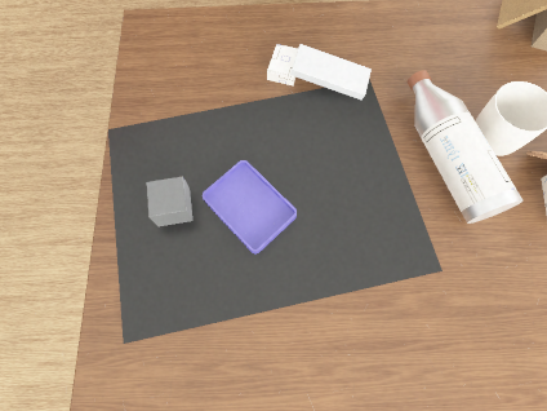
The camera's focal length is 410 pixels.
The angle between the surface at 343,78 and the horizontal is 11 degrees.
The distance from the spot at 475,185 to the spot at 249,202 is 28.2 centimeters.
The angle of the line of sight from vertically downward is 18 degrees.
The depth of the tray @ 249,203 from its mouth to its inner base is 1.0 centimeters.
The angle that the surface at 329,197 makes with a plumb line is 90 degrees.
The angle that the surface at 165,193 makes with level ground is 0 degrees.
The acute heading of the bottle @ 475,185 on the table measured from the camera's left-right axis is 71 degrees.
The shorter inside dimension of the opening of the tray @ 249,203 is 7.4 centimeters.
